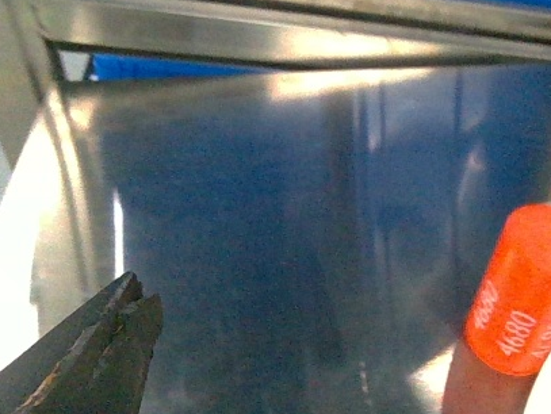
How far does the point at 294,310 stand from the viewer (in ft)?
1.11

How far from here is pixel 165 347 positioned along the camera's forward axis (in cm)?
31.8

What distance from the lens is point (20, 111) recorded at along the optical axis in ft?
1.73

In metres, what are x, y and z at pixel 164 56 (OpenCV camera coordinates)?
(-0.106, -0.146, 0.530)

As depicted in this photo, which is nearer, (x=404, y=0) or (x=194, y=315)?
(x=194, y=315)

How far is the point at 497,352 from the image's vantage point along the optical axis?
11.27 inches

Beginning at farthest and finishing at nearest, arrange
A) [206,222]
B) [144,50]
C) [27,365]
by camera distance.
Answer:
[144,50] > [206,222] > [27,365]

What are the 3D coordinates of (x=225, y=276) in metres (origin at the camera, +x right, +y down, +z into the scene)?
(-0.032, 0.044, 0.359)

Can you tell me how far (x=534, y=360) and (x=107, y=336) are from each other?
0.26m

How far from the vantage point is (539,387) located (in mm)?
293

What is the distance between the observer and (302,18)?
0.55m

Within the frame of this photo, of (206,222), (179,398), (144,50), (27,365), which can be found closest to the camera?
(27,365)

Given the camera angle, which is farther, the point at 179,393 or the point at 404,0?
the point at 404,0

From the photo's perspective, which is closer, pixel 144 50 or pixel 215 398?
pixel 215 398

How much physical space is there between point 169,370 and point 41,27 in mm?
342

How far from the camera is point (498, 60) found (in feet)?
1.94

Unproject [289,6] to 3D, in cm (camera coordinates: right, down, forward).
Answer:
(1.3, -20.4, 54.5)

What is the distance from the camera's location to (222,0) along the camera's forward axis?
537mm

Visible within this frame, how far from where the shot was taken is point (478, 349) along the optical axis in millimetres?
299

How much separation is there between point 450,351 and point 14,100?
1.432ft

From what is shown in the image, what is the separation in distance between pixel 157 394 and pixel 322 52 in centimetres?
37.4

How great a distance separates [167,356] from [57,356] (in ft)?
0.80

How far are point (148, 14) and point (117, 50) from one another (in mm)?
46
